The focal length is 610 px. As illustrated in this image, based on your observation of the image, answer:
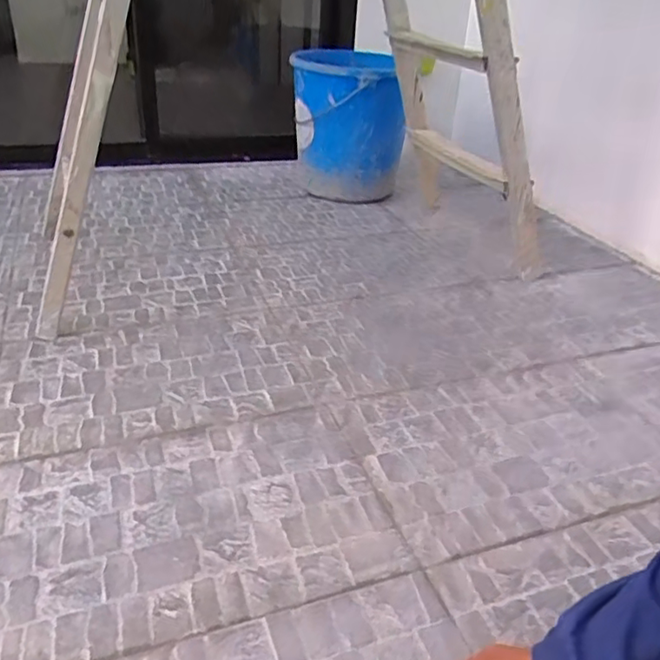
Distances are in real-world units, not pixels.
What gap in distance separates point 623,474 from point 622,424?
12.7 cm

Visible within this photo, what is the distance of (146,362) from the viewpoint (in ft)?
3.16

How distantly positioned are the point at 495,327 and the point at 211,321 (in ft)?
1.68

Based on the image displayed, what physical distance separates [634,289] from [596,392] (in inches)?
19.58

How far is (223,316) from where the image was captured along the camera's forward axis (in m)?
1.10

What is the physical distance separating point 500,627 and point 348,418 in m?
0.35

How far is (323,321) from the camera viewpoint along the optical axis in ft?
3.61

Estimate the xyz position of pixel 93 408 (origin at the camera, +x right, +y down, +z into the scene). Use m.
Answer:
(-0.328, 0.109, 0.851)

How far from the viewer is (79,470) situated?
29.61 inches

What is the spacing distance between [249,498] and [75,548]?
195 millimetres

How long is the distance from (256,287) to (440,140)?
22.03 inches

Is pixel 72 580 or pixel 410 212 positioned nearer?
pixel 72 580

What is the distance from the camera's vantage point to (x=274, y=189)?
1.72 m

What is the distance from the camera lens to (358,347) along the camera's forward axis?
1.03m

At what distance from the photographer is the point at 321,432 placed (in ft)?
2.77

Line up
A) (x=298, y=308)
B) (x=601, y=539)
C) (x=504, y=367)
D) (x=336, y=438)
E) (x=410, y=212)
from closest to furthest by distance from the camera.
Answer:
(x=601, y=539)
(x=336, y=438)
(x=504, y=367)
(x=298, y=308)
(x=410, y=212)

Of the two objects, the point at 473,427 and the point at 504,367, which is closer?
the point at 473,427

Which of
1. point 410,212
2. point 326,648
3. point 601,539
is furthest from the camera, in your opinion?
point 410,212

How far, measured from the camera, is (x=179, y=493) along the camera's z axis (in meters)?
0.73

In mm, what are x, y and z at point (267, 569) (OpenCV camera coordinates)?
(-67, 255, 654)

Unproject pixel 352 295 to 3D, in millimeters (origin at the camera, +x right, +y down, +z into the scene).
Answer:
(44, -67, 1208)

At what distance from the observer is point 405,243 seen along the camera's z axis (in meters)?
1.43

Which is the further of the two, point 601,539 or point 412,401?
point 412,401
